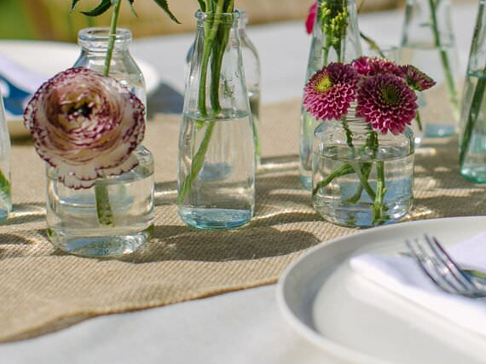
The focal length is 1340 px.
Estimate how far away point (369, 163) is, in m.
1.06
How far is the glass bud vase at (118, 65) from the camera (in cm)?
103.9
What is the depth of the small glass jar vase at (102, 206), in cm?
100.0
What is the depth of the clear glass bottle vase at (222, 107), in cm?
104.9
